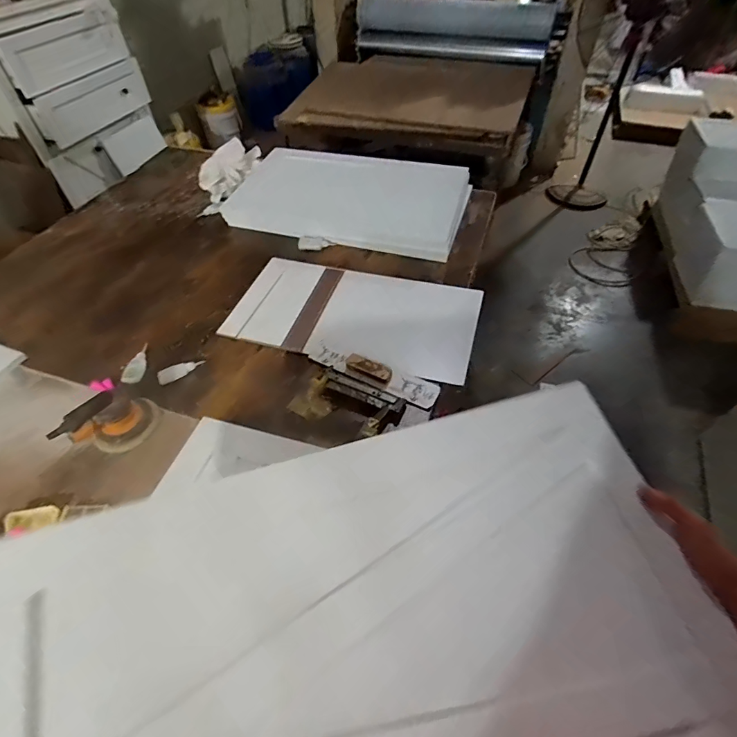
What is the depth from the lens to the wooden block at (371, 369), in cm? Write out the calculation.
Opposite edges: (346, 357), (391, 379)
Actual size across the line of sight ≈ 10.0 cm
Apparent size = √((391 - 346)² + (379 - 357)²) = 50 px
Focal length ≈ 420 px
Depth = focal length × actual size / apparent size = 420 × 10.0 / 50 = 84.0 cm
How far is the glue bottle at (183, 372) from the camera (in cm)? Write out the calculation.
Opposite edges: (157, 379), (205, 361)
Actual size across the line of sight ≈ 10.8 cm
Apparent size = √((205 - 157)² + (379 - 361)²) = 51 px
Depth = focal length × actual size / apparent size = 420 × 10.8 / 51 = 88.9 cm
